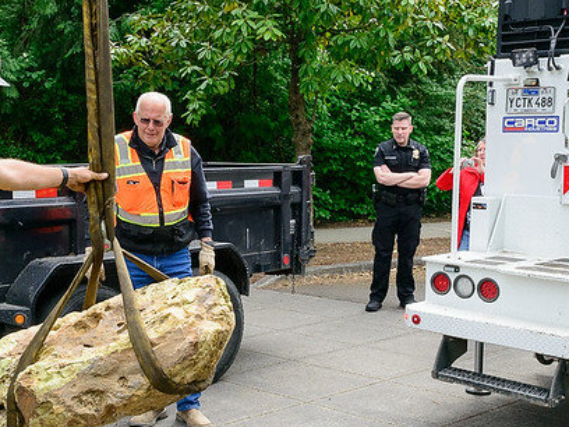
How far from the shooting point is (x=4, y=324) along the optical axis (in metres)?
5.63

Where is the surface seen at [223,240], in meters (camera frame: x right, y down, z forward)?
(-0.44, 0.20, 7.12)

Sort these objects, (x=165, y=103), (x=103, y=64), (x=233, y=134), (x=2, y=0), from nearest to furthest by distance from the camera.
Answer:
(x=103, y=64)
(x=165, y=103)
(x=2, y=0)
(x=233, y=134)

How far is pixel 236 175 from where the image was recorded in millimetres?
7337

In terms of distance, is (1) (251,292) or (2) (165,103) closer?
(2) (165,103)

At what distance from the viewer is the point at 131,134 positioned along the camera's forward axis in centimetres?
558

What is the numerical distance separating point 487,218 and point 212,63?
5717 millimetres

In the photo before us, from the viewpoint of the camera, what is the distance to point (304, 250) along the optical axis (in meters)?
8.03

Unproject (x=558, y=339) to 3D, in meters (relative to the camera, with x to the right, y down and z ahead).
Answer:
(1.43, 0.66, 5.35)

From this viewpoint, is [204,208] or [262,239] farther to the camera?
[262,239]

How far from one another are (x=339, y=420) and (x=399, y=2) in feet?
18.7

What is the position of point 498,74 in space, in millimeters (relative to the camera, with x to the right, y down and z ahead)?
(1297, -848, 6239)

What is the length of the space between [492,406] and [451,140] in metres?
12.6

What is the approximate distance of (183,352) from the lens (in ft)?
11.3

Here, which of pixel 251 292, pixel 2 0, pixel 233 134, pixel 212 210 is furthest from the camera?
pixel 233 134

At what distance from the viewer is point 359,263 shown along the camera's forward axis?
12713 mm

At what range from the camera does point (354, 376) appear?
279 inches

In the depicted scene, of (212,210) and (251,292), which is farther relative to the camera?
(251,292)

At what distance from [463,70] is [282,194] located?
956cm

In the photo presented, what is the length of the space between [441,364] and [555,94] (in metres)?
1.73

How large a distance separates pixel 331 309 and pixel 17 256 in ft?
15.2

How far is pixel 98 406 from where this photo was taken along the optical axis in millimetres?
3363

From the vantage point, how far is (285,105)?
643 inches
